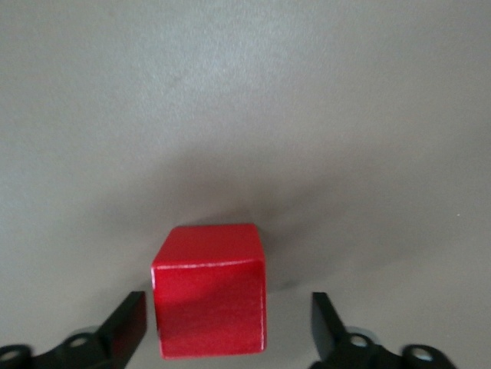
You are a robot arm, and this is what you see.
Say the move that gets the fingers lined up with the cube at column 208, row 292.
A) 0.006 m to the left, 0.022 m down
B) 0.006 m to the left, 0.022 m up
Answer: B
